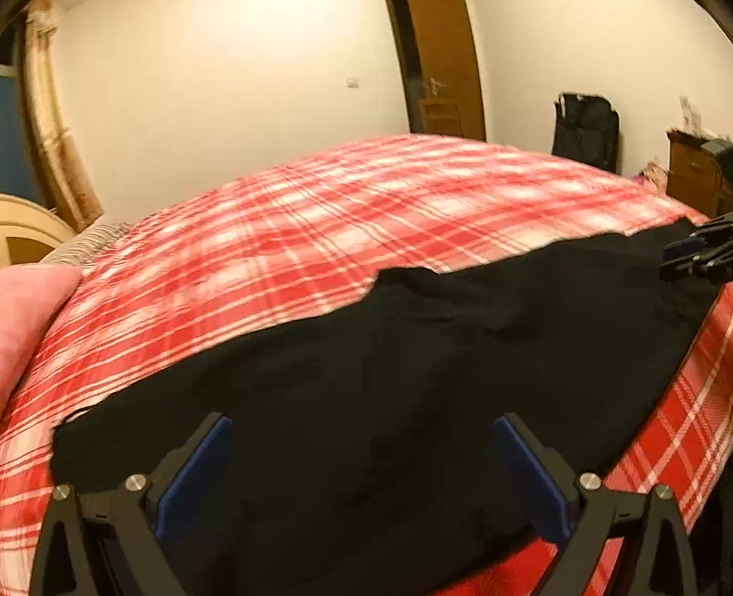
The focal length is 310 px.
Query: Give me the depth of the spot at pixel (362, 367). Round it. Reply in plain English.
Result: From the viewpoint of this photo, the spot at pixel (362, 367) is 20 cm away.
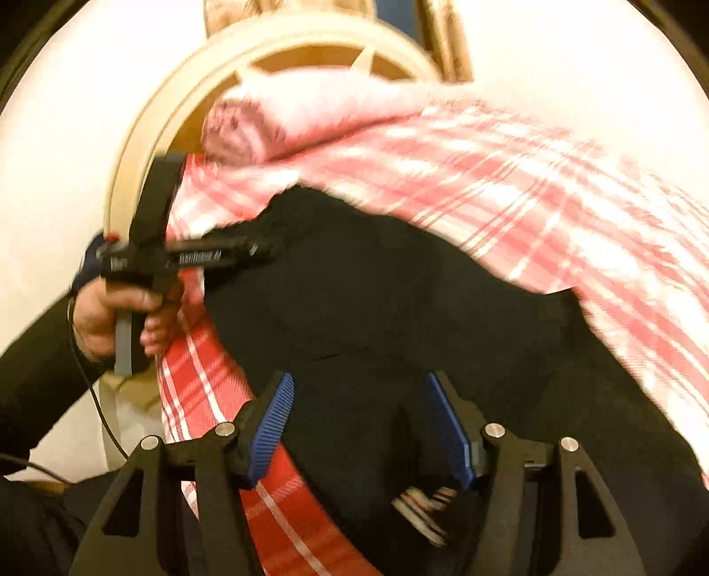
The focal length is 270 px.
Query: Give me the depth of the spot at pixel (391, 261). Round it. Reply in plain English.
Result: From the viewpoint of this photo, the spot at pixel (391, 261) is 21 cm away.
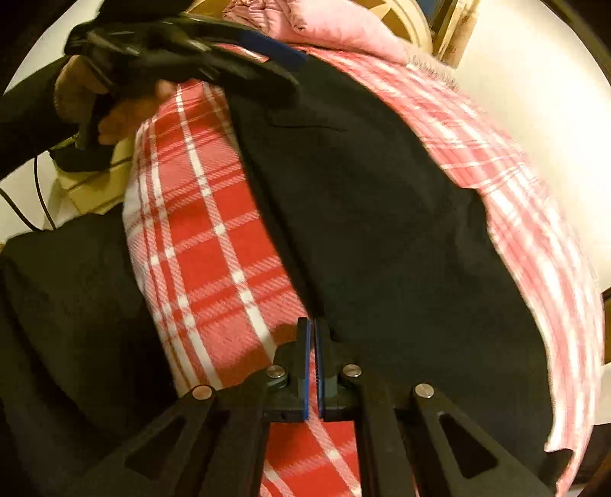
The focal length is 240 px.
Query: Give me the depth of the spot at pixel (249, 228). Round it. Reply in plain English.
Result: From the viewpoint of this photo, the spot at pixel (249, 228) is 14 cm away.
